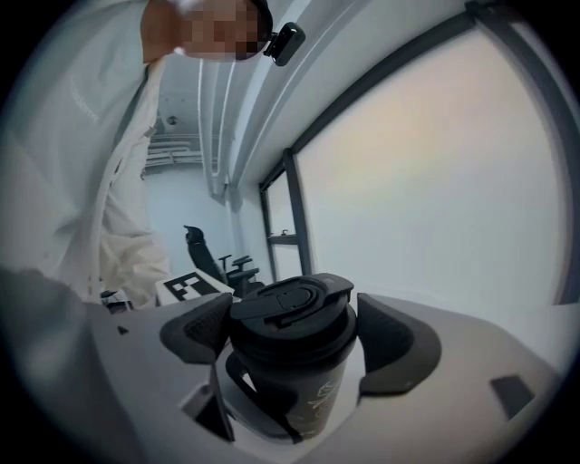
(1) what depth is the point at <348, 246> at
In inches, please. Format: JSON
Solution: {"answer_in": 33.8}
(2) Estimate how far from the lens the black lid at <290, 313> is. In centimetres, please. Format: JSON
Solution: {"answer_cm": 8.5}
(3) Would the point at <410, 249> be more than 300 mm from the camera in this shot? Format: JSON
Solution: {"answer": true}
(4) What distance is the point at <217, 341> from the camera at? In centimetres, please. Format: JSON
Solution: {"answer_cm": 7.3}
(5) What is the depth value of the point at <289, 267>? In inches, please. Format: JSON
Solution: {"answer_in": 60.7}
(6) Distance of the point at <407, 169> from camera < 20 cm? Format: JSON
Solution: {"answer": false}
